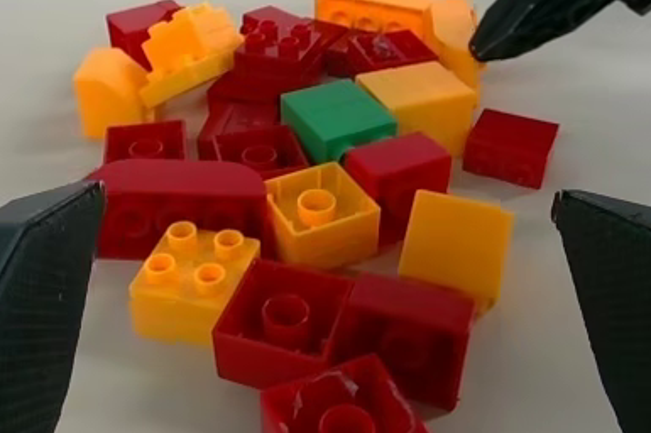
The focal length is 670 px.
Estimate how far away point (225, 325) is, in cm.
17.6
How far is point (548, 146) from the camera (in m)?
0.249
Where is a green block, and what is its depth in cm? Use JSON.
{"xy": [335, 115], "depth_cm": 24.6}
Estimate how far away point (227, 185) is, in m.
0.214
